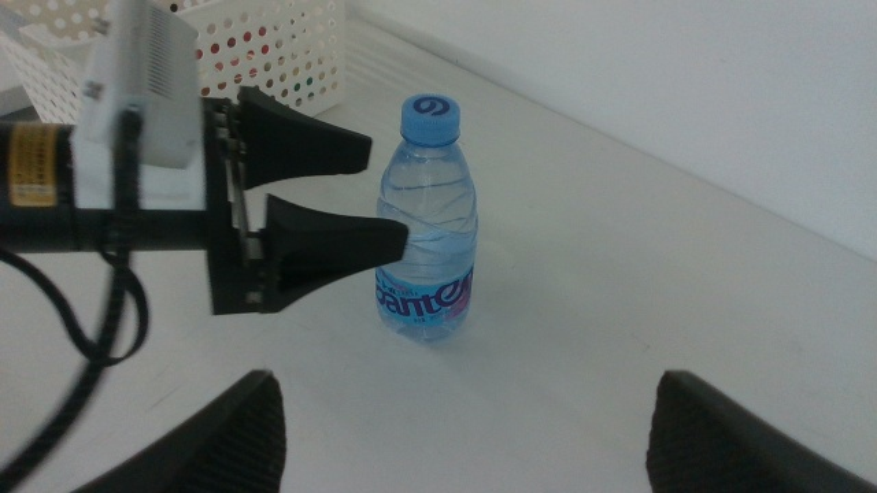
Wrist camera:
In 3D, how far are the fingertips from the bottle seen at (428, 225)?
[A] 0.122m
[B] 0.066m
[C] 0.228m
C

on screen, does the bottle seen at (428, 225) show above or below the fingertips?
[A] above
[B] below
A

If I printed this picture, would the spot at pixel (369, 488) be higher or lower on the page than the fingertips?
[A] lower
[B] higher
A

